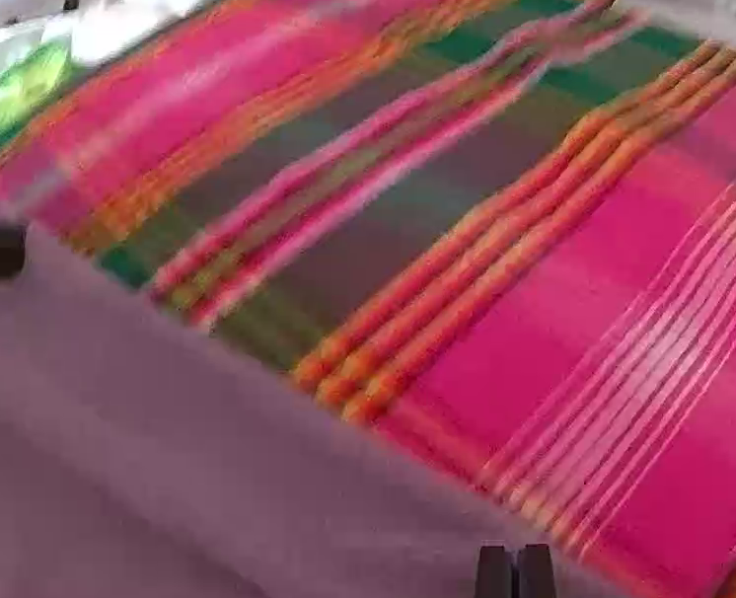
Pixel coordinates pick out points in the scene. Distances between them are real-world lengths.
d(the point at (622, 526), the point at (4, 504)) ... 180 mm
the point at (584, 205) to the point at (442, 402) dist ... 91 mm
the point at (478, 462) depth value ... 149 mm
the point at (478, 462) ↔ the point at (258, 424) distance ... 58 mm
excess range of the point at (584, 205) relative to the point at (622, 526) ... 71 mm
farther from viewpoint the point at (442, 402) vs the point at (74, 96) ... the point at (74, 96)
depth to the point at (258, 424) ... 156 mm
